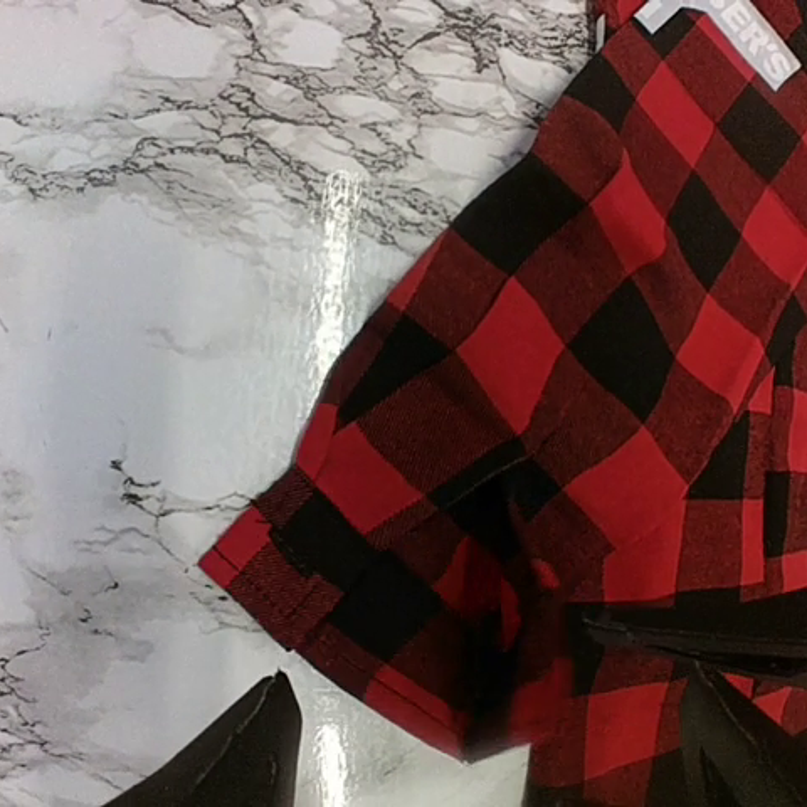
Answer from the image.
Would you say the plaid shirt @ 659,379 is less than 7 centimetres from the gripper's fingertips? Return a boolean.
False
